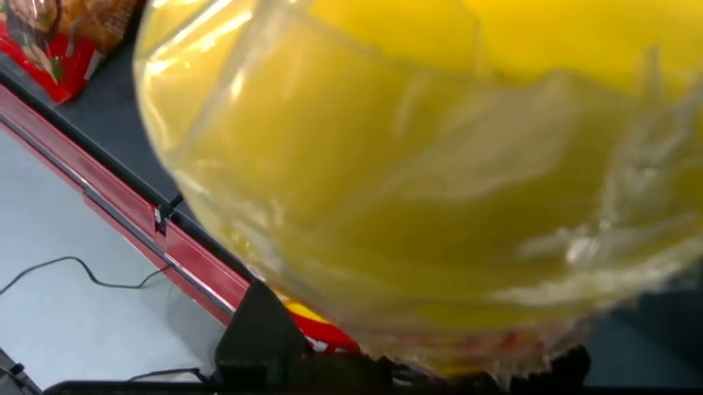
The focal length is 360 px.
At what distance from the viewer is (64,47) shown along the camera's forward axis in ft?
1.111

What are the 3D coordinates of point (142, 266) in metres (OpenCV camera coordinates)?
(-0.685, 0.221, 1.185)

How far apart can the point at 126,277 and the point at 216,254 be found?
3.654ft

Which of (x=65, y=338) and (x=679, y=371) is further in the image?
(x=65, y=338)

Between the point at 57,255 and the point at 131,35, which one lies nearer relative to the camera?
the point at 131,35

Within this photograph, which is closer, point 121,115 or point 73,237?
point 121,115

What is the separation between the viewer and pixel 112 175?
1.038 feet

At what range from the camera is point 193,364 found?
3.511 feet

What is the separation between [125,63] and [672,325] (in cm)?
54.5

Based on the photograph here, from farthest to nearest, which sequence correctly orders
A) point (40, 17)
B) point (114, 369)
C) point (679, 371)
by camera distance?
point (114, 369) > point (40, 17) > point (679, 371)

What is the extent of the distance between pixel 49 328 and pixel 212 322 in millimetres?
494

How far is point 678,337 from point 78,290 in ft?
4.709

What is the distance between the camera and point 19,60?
364 mm

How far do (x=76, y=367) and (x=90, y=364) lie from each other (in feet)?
0.129

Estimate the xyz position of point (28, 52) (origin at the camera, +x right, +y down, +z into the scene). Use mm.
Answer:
(-306, -139, 343)

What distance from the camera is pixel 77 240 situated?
4.004 ft

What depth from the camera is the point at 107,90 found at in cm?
36.3

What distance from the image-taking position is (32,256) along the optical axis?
1.196m

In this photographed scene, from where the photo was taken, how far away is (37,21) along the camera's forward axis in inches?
12.74

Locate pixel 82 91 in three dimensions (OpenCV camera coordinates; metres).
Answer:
(-0.268, -0.107, 0.360)

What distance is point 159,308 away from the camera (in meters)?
1.134

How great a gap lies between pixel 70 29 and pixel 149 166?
158 millimetres

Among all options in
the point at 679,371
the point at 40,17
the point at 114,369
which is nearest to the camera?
the point at 679,371
